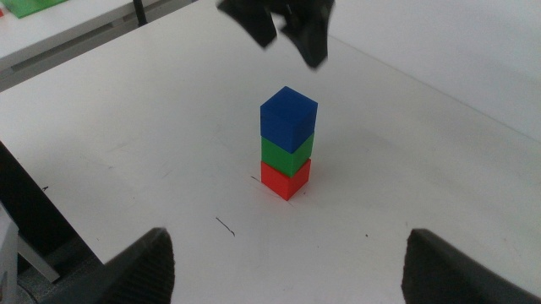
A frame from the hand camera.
hand lined up w/ the small matte bright green cube at (286,161) to within 5 cm? Format: JSON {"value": false}
What's the camera depth reading for the red cube at (284,185)? [centimeters] Format: JSON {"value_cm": 52.6}
Q: how far are the fingertips from the small matte deep blue cube at (290,109)? [centimeters] Format: JSON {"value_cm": 34.3}
Robot self-check: advance 60 cm in gripper direction; still short of the small matte bright green cube at (286,161)? Format: JSON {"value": false}
